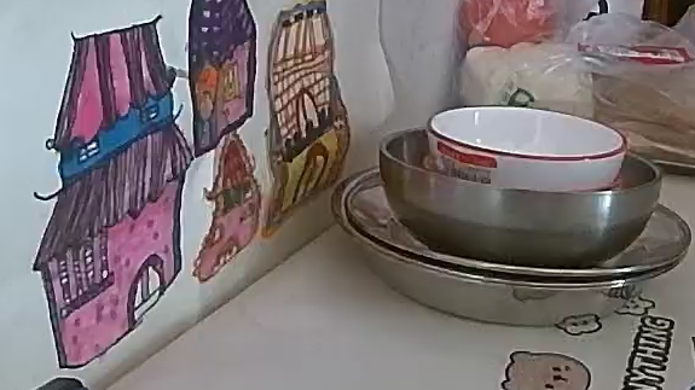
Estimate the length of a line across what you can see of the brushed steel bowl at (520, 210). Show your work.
Actual size ≈ 11.6 cm
Opposite edges: (385, 187), (648, 219)
Apparent size = √((648 − 385)² + (219 − 187)²) = 265 px
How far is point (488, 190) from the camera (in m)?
0.36
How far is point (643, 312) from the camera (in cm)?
39.7
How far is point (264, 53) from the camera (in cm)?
38.4
